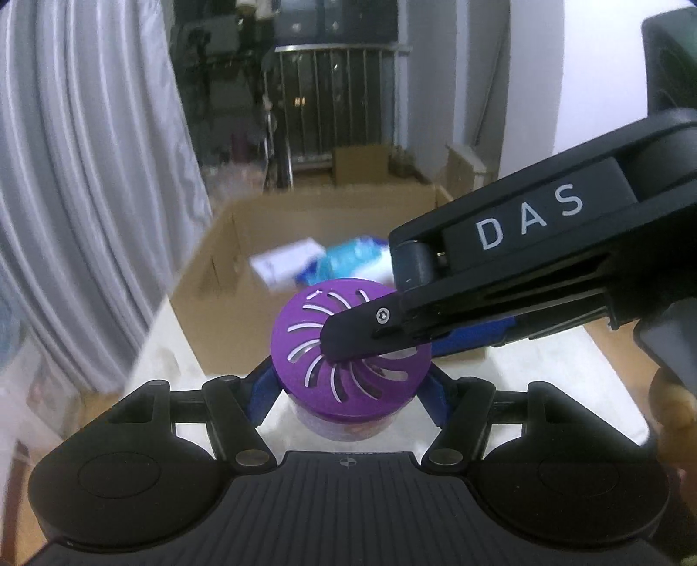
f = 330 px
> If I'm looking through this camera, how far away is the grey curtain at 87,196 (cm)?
44.5 cm
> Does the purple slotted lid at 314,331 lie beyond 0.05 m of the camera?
yes
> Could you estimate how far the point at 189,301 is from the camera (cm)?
23.1 cm
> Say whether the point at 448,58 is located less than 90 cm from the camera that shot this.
no
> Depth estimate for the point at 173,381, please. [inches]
11.3 in
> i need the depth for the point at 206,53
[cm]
88.0 cm
